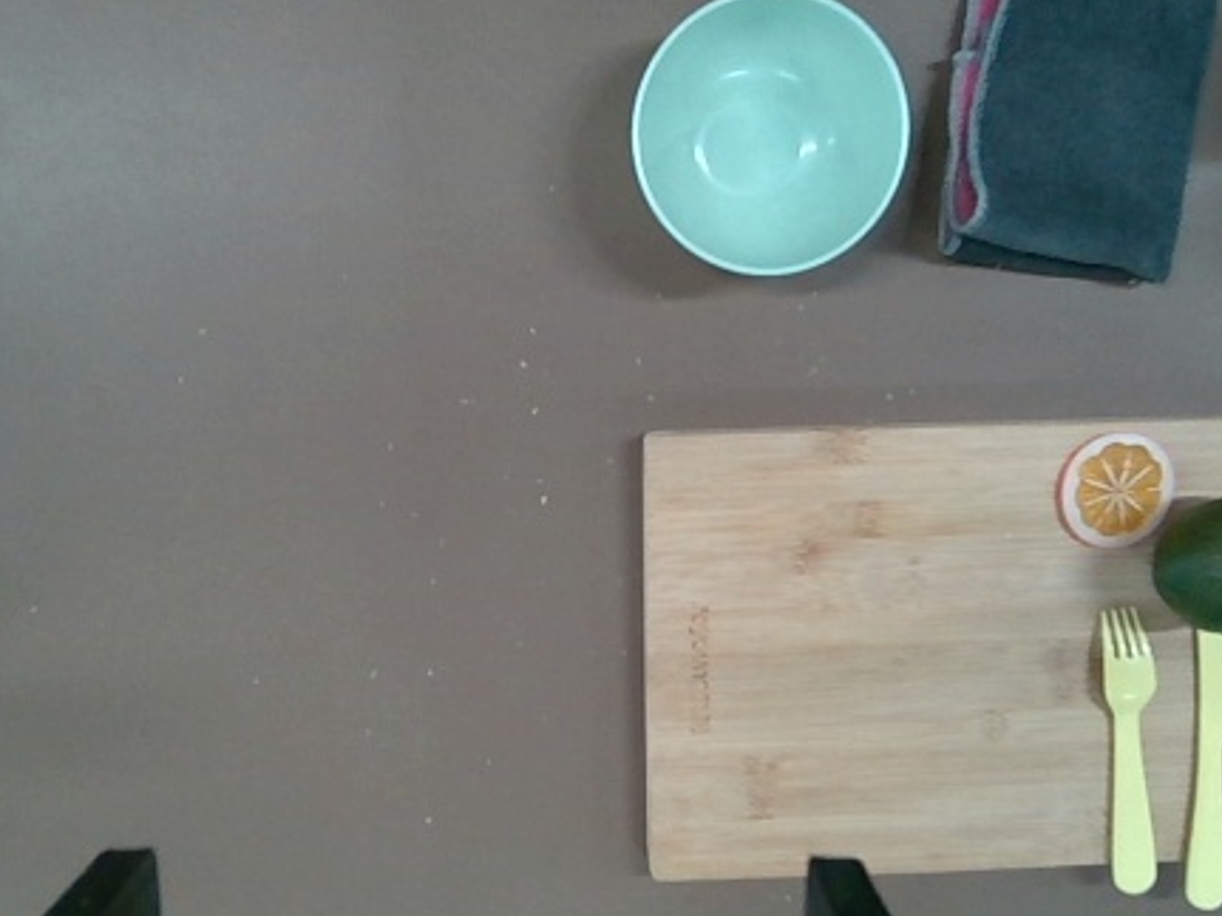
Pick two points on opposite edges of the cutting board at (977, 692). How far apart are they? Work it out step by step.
Actual size ≈ 23.5 cm
Edges: (970, 427), (983, 869)
Size in pixels = √((983 − 970)² + (869 − 427)²) = 442 px
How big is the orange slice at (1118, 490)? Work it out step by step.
Actual size ≈ 5.6 cm
Edges: (1058, 490), (1172, 490)
Size in pixels = 1172 − 1058 = 114 px
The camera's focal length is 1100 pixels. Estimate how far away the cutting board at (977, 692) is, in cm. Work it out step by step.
Depth = focal length × actual size / size in pixels = 1100 × 23.5 / 442 = 58.5 cm
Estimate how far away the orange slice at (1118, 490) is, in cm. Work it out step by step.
Depth = focal length × actual size / size in pixels = 1100 × 5.6 / 114 = 54.0 cm
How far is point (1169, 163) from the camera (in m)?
0.506
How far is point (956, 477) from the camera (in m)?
0.537
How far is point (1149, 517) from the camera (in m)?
0.537
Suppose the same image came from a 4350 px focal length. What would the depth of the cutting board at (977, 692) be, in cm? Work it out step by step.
Depth = focal length × actual size / size in pixels = 4350 × 23.5 / 442 = 231.3 cm
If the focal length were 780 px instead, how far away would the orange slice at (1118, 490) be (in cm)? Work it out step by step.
Depth = focal length × actual size / size in pixels = 780 × 5.6 / 114 = 38.3 cm
